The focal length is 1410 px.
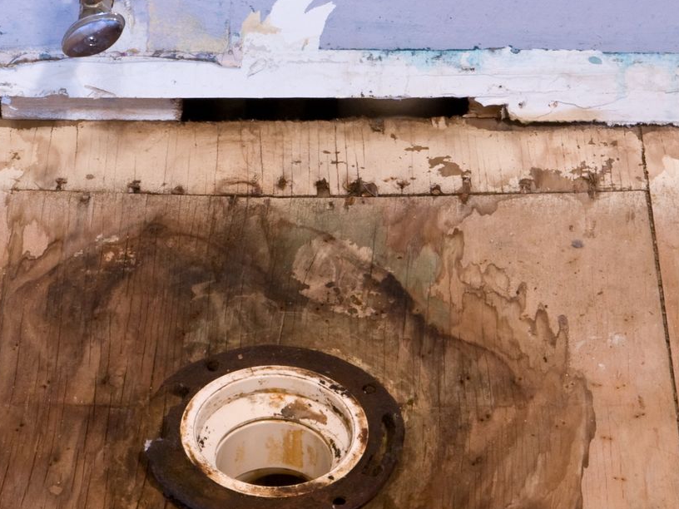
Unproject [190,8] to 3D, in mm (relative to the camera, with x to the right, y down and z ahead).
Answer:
(-141, -232, 1329)

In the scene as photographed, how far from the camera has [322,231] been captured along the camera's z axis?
51.3 inches

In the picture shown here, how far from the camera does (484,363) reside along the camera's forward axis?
119 cm

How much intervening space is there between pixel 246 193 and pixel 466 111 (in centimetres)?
25

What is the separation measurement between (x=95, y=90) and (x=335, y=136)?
0.79 feet

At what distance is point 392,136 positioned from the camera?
4.58ft

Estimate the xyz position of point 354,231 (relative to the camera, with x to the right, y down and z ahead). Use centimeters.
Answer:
(1, -2, 130)

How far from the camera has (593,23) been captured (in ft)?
4.48

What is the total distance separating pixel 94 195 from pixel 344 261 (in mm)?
248

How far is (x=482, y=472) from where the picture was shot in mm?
1115

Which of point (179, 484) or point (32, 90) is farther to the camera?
point (32, 90)

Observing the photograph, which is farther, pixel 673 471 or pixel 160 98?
pixel 160 98

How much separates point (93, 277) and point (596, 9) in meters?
0.54

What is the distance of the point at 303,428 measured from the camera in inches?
46.5

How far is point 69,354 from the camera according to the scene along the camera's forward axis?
1.18 meters

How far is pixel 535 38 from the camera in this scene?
4.50 ft

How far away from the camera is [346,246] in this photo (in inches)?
50.8

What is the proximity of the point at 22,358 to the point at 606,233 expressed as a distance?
0.54 meters

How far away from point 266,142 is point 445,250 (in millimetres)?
219

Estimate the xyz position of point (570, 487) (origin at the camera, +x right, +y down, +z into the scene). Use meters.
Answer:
(0.18, 0.18, 1.11)
